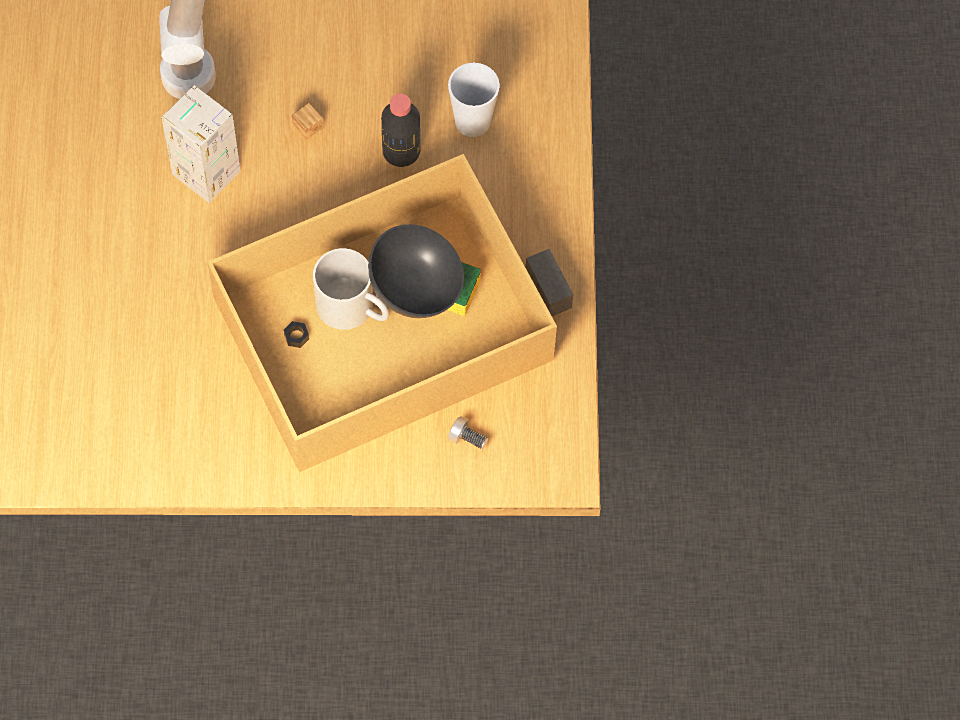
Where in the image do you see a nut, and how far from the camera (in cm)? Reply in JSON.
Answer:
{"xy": [296, 327], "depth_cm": 389.1}

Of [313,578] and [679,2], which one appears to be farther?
[679,2]

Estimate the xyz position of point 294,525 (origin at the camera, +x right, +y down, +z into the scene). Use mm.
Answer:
(-326, 290, 4758)

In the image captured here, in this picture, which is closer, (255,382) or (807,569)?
(255,382)

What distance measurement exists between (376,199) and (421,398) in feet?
0.997

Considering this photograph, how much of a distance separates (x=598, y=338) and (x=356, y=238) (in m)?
1.042

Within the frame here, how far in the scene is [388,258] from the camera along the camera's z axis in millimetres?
3862

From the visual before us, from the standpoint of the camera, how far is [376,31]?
4.103 meters

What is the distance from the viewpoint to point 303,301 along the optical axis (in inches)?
154.29

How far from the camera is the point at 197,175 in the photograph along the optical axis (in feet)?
12.869

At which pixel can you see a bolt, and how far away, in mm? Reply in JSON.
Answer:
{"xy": [466, 433], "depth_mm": 3815}

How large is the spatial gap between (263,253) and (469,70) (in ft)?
1.360

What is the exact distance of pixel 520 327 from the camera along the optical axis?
12.822 feet

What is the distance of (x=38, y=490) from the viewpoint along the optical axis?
12.466 feet

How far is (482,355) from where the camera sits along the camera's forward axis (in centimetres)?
376.2

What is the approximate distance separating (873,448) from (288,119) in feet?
4.486

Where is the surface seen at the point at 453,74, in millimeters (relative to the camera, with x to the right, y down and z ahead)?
(-39, -416, 3949)

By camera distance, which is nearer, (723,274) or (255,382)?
(255,382)

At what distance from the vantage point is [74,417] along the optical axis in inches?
151.36
